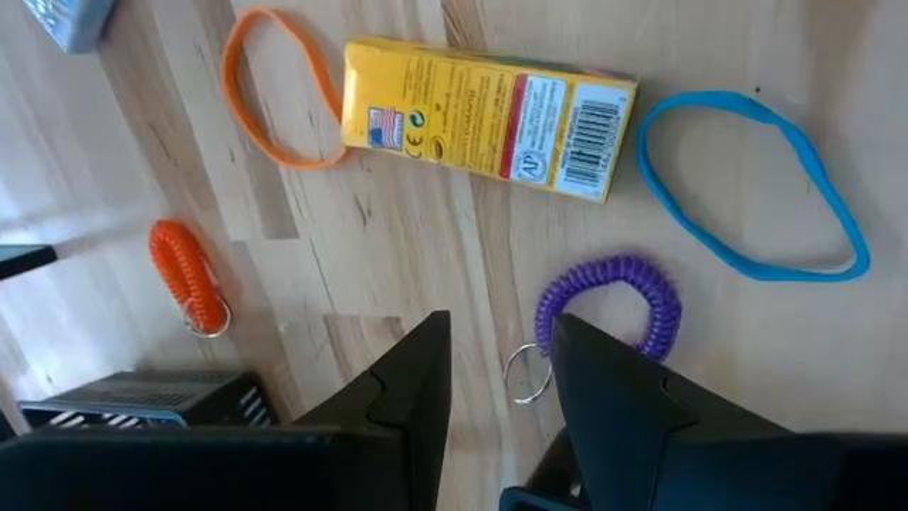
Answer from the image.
Query: To reach where the yellow packet sits, must the orange coil move closer to the camera or farther from the camera?
Result: Closer.
Query: The orange coil is the goal: which vertical direction on screen gets the yellow packet there?
Result: Down.
Query: If the goal is to move the gripper toward the orange coil, is the correct sideways direction left or right?
Result: Left.
Query: Is the orange coil found to the left or right of the yellow packet in this wrist-cam image?
Result: Left.
